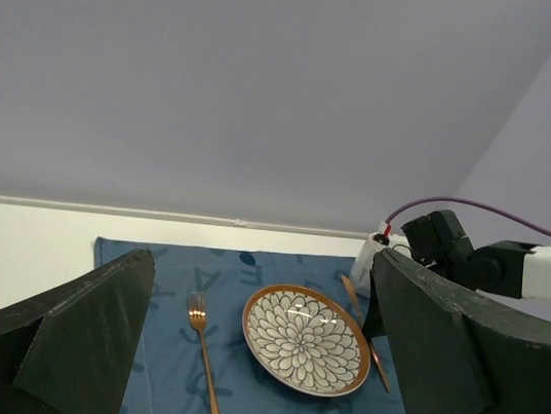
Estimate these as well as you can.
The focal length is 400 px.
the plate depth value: 24.6 inches
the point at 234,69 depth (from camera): 26.4 inches
